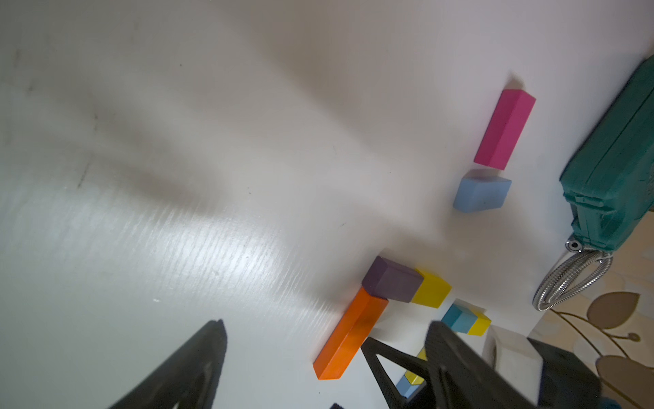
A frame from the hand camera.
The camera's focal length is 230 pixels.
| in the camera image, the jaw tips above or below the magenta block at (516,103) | below |
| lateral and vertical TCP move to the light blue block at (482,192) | right by 14.5 centimeters / up by 0.1 centimeters |
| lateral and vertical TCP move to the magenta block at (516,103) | right by 15.5 centimeters / up by 7.3 centimeters |
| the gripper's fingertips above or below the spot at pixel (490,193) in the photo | below |
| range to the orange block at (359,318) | 20.1 centimeters |
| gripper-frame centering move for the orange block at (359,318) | right by 2.9 centimeters / down by 8.8 centimeters |
